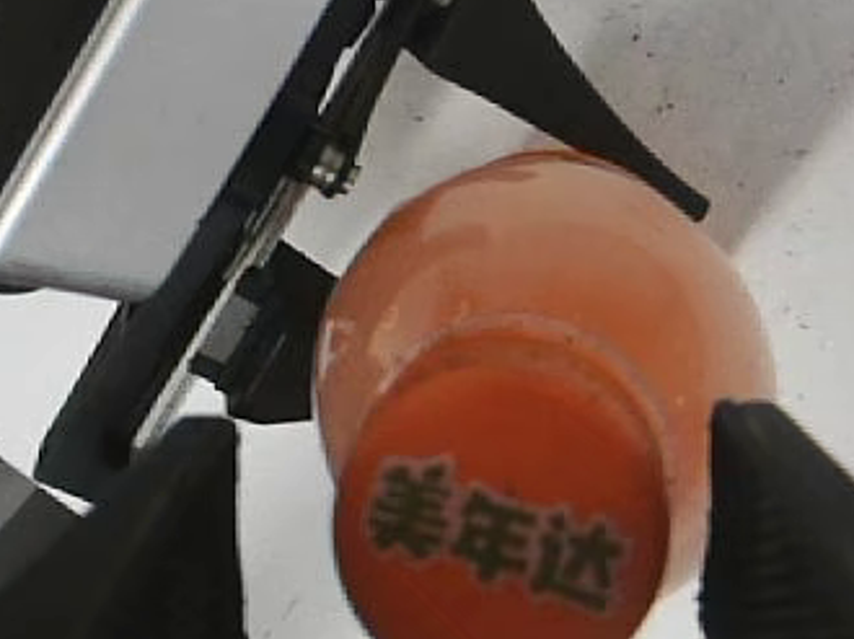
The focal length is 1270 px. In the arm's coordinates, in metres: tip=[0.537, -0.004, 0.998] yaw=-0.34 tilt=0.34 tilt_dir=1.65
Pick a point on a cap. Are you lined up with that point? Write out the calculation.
Cap: at (500, 536)
Spot straight below the gripper: (475, 507)
Offset right in the image ≈ 0.003 m
Offset up in the image ≈ 0.002 m
Image right, in the arm's axes = (cos(yaw), sin(yaw)) = (cos(-0.34), sin(-0.34)) = (0.943, -0.333)
Image up, in the arm's axes = (-sin(yaw), cos(yaw)) = (0.333, 0.943)
Move = offset right × image right + offset up × image up = 0.003 × (0.943, -0.333) + 0.002 × (0.333, 0.943) = (0.003, 0.001) m
New position = tip + move = (0.537, -0.004) + (0.003, 0.001) = (0.540, -0.003) m
Length of the move = √(0.003² + 0.001²) = 0.003 m
Lined up (within 0.02 m)? 0.003 < 0.02, so yes
